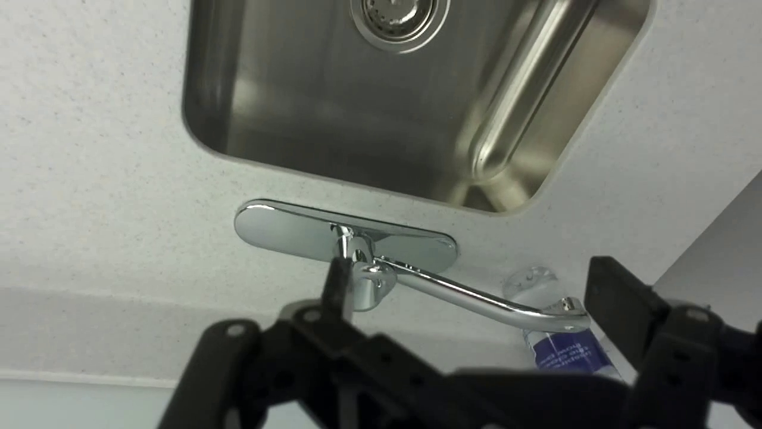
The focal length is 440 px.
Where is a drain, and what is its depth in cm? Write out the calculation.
Position in the image: (397, 24)
Edges: (356, 26), (441, 26)
Span in pixels = 441 - 356 = 85 px
Real span ≈ 10.2 cm
Distance = focal length × real span / span in pixels = 440 × 10.2 / 85 = 52.8 cm
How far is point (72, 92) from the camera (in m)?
0.36
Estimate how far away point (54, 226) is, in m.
0.43
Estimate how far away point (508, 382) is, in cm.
9.3
